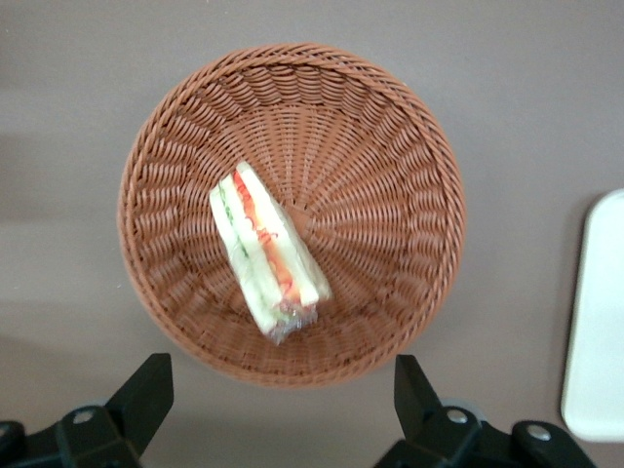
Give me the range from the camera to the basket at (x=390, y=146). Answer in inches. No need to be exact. 14 in
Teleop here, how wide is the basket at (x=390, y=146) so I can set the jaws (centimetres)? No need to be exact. 29 cm
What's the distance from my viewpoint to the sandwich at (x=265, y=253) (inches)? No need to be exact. 11 in
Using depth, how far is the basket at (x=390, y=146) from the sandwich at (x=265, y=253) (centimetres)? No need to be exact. 16 cm
